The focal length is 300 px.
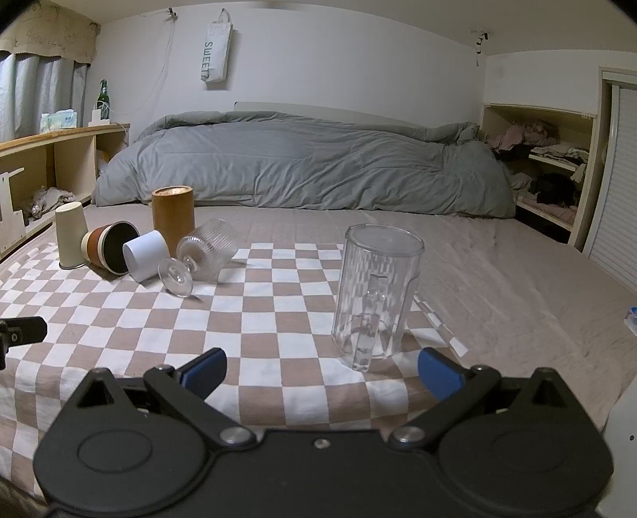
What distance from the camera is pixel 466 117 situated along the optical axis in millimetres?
1410

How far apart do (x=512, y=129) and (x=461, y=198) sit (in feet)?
2.22

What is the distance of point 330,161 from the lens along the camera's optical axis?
1.13 metres

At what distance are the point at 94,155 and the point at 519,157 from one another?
6.643ft

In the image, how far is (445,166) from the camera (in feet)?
4.20

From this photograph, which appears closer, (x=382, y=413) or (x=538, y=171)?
(x=382, y=413)

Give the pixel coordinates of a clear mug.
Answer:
(376, 293)

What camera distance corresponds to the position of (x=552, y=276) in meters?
0.70

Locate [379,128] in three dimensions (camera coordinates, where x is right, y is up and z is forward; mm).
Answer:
(262, 714, 1292)

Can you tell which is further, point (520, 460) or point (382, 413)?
point (382, 413)

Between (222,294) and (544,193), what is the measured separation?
157.6 centimetres

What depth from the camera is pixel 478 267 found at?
2.398ft

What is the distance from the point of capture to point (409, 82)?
1.28 metres

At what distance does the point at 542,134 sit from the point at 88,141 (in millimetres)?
2252

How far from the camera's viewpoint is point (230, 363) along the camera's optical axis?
0.899 ft

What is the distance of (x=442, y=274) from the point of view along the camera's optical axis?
0.67m

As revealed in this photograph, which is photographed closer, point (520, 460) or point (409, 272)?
point (520, 460)

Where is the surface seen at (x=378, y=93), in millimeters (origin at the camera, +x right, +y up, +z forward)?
(275, 933, 1295)
